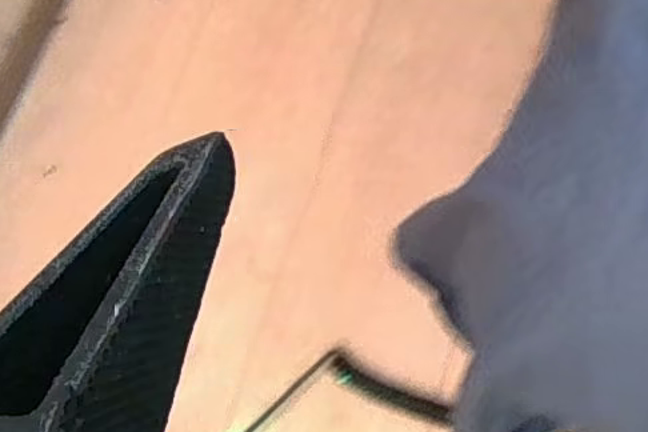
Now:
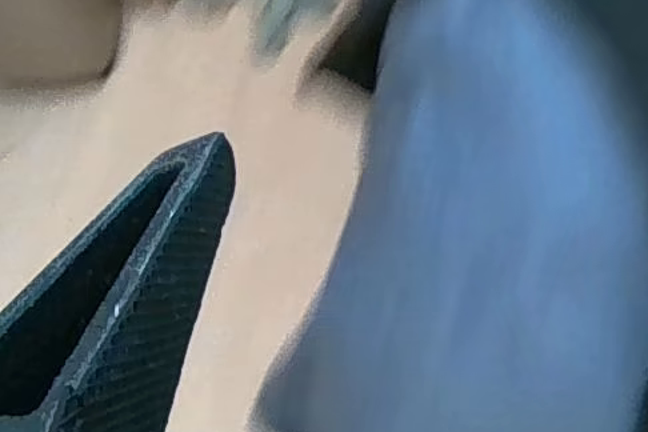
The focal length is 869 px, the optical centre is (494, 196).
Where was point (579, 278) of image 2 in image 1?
out of view
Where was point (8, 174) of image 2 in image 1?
out of view
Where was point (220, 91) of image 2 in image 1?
out of view
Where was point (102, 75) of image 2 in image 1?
out of view
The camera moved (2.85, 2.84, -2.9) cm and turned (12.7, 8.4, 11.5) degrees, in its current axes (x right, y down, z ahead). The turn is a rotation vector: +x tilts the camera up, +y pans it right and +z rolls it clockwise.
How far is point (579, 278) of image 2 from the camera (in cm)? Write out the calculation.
Same point in image 1: out of view, so can't triangulate
Depth by eye ~ 35.6 cm
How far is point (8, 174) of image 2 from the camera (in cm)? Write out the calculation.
Same point in image 1: out of view, so can't triangulate
Depth by eye ~ 109.0 cm
